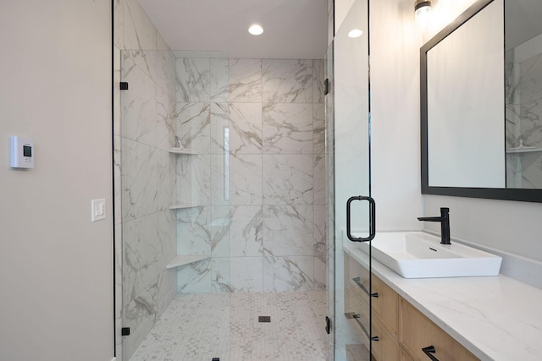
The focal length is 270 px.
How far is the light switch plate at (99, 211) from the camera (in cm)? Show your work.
Edges: (98, 198), (98, 220)
Real size: about 12.8 cm
Size in pixels = 220 - 198 = 22 px
Depth = focal length * real size / size in pixels = 270 * 12.8 / 22 = 157.1 cm
